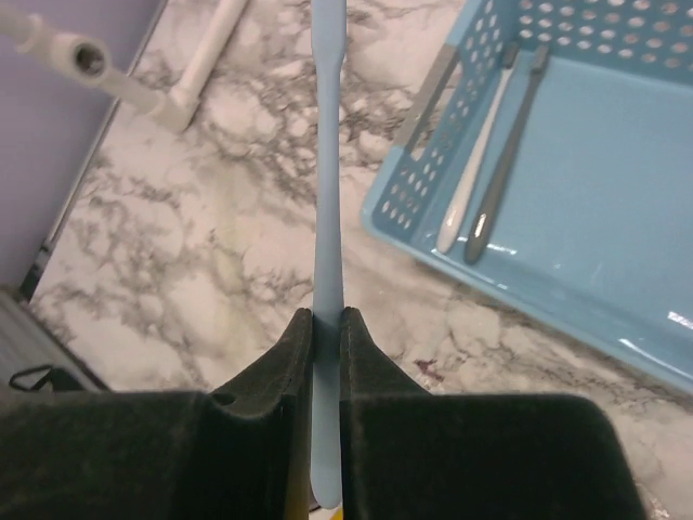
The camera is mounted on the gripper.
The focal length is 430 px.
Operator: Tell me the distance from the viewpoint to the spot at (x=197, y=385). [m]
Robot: 0.438 metres
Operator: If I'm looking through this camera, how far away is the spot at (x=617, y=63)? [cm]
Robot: 31.5 centimetres
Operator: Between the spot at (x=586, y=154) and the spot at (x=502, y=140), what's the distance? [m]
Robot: 0.064 metres
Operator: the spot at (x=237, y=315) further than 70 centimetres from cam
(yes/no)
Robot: No
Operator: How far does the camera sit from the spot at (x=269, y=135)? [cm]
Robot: 45.4 centimetres
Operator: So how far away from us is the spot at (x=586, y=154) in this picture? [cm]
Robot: 32.2 centimetres
